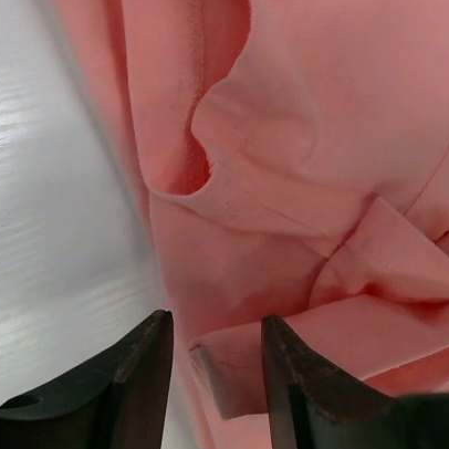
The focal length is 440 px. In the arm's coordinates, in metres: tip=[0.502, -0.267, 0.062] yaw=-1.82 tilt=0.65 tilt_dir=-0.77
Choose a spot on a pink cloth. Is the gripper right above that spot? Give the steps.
Pink cloth: pixel (325, 152)
Where the gripper would land: (200, 294)
Offset right in the picture: about 0.045 m
Offset up in the picture: about 0.052 m
Picture right, in the arm's axes = (cos(yaw), sin(yaw)) = (cos(-1.82), sin(-1.82)) = (-0.247, -0.969)
Picture up, in the arm's axes = (-sin(yaw), cos(yaw)) = (0.969, -0.247)
Move = offset right * picture right + offset up * picture up = 0.045 * (-0.247, -0.969) + 0.052 * (0.969, -0.247) = (0.039, -0.056) m
New position = tip + move = (0.502, -0.267) + (0.039, -0.056) = (0.541, -0.323) m
Length of the move = sqrt(0.039^2 + (-0.056)^2) = 0.068 m
Lined up (within 0.02 m)? 0.068 >= 0.02, so no
